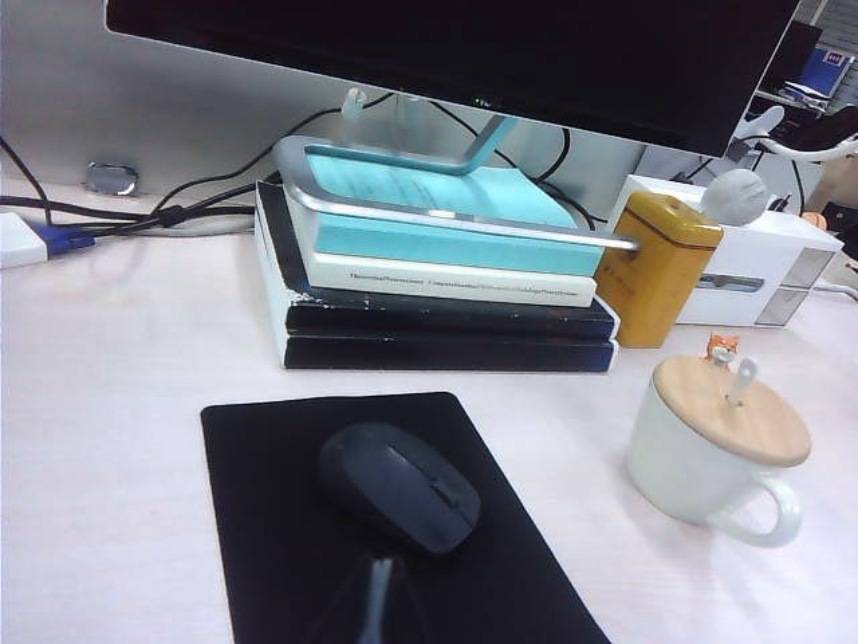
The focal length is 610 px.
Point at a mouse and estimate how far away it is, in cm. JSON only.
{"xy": [398, 483], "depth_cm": 32.8}
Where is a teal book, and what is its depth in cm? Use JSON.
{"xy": [437, 247], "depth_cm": 47.7}
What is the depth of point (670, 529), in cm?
40.6
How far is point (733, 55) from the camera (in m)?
0.532
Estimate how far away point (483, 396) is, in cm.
47.4
